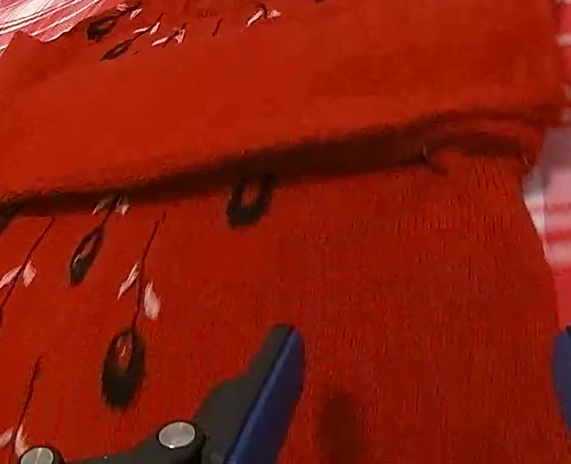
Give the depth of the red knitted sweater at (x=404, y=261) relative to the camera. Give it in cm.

15.2 cm

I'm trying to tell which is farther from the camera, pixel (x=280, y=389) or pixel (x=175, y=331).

pixel (x=175, y=331)

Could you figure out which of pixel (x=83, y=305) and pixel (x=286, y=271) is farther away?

pixel (x=83, y=305)

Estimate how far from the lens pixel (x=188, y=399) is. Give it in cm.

15.2 cm

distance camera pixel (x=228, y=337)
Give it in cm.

16.1 cm

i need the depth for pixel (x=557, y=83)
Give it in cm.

15.4 cm

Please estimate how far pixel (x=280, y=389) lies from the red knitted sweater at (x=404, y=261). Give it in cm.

6.8 cm

